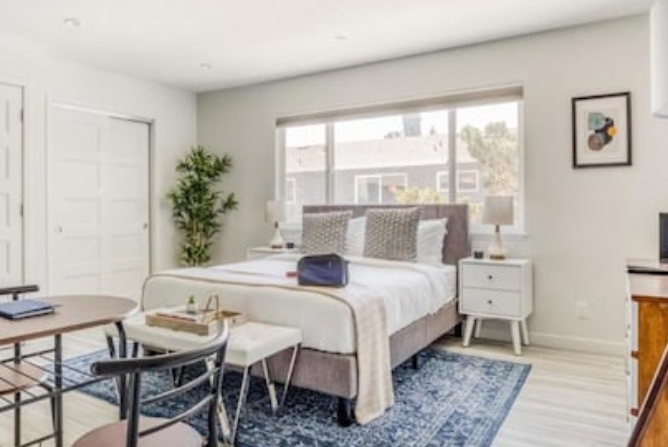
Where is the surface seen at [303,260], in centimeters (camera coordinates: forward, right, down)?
(312, -20, 22)

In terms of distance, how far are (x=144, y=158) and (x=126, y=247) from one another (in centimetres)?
102

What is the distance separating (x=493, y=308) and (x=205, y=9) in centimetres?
311

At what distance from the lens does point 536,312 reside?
14.5ft

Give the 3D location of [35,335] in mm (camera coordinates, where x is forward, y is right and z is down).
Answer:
(1516, -925, 346)

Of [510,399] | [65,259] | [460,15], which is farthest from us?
[65,259]

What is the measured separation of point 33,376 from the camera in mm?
1891

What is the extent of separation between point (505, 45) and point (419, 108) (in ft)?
2.85

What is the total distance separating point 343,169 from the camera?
538 centimetres

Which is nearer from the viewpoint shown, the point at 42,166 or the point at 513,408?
the point at 513,408

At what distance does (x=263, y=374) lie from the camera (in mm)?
2869

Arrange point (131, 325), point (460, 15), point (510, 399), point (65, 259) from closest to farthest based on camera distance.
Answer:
point (131, 325)
point (510, 399)
point (460, 15)
point (65, 259)

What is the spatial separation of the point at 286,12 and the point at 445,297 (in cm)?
243

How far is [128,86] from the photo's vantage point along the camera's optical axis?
5.24m

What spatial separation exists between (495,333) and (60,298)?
11.8 ft

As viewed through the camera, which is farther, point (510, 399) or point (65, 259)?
point (65, 259)

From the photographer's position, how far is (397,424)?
2751mm

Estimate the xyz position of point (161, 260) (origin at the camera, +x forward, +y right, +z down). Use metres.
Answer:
(5.68, -1.97, 0.42)

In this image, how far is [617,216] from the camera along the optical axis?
4.13 metres

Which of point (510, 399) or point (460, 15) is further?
point (460, 15)

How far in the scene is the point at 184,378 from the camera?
335cm

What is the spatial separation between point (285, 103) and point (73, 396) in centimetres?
364

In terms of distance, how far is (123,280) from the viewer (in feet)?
17.6
